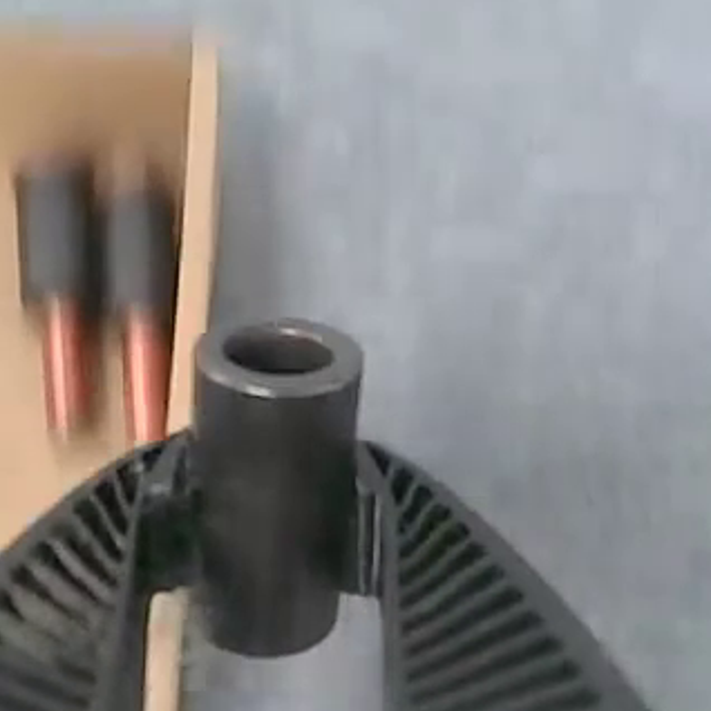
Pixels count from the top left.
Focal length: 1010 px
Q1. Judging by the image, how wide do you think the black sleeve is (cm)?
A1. 1.9

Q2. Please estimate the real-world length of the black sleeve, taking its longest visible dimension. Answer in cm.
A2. 4.1

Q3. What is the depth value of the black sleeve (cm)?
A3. 11.2

